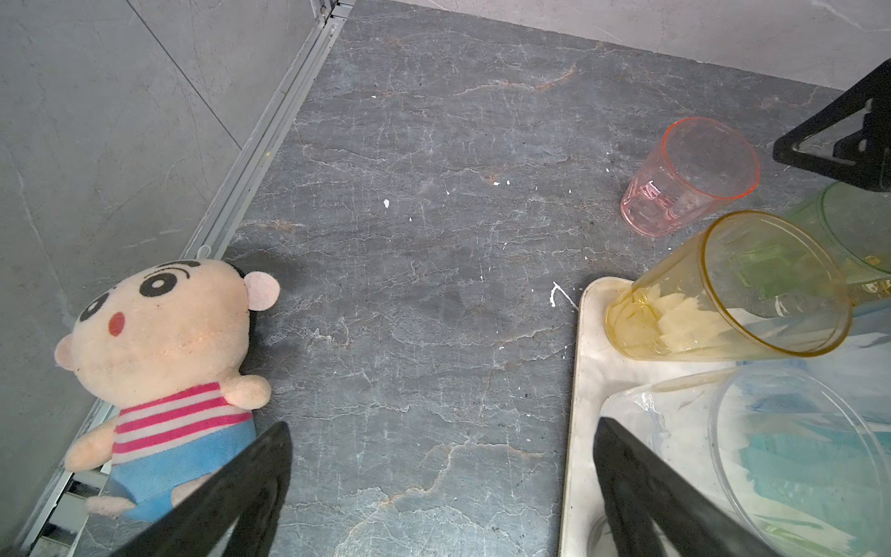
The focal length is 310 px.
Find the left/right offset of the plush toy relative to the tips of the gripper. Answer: 19.6 cm to the left
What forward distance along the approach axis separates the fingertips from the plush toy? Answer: 10.1 cm
